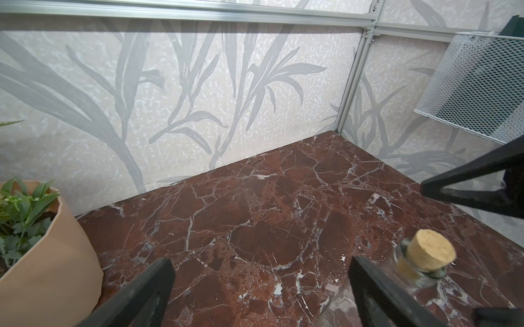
(1) my fingertips and the cork at (x=432, y=252), less than 30cm apart? Return a boolean.
Solution: true
(2) Please report the distance between the fingertips and the flower pot at (x=51, y=284).
Solution: 30.3cm
